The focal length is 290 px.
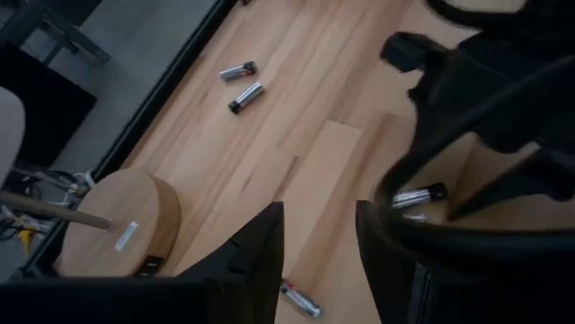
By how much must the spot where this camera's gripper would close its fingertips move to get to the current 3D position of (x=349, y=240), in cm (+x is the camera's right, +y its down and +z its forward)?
(4.2, 4.6, 14.0)

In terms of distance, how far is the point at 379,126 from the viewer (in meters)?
0.283

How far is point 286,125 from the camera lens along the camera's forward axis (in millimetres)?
326

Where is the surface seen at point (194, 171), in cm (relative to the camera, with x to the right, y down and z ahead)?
(-11.4, 0.8, 34.9)

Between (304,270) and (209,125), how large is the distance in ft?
0.712

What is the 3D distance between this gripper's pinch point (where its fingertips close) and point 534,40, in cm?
13.0

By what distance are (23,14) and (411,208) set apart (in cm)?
258.8

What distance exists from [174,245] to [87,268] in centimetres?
9.1

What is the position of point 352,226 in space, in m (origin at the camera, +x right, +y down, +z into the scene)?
(0.055, 0.054, 0.254)

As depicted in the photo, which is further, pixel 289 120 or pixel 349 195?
pixel 289 120

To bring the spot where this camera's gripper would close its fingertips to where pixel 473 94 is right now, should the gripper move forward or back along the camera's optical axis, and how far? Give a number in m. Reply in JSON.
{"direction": "forward", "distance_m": 0.024}

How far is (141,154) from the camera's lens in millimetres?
397

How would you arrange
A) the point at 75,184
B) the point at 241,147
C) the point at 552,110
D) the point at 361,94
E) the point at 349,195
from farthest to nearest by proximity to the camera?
the point at 75,184
the point at 241,147
the point at 361,94
the point at 349,195
the point at 552,110

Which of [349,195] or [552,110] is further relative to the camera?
[349,195]

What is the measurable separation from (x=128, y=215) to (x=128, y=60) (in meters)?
2.288

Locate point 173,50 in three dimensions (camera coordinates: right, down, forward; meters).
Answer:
(-0.794, -0.780, 1.985)

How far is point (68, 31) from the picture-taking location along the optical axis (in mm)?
2143

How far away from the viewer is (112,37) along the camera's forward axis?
242.2 centimetres

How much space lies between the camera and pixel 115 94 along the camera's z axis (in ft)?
6.690

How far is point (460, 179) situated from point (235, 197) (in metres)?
0.212

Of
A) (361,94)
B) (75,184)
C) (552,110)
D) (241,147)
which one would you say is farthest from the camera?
(75,184)

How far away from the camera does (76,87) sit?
1971 millimetres

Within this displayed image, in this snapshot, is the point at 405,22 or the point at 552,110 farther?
the point at 405,22

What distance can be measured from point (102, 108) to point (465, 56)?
7.802 feet

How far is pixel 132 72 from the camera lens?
2.071 metres

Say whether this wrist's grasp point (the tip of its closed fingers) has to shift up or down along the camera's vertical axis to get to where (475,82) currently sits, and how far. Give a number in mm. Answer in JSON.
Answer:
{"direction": "up", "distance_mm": 56}

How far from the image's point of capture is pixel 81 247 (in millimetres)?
318
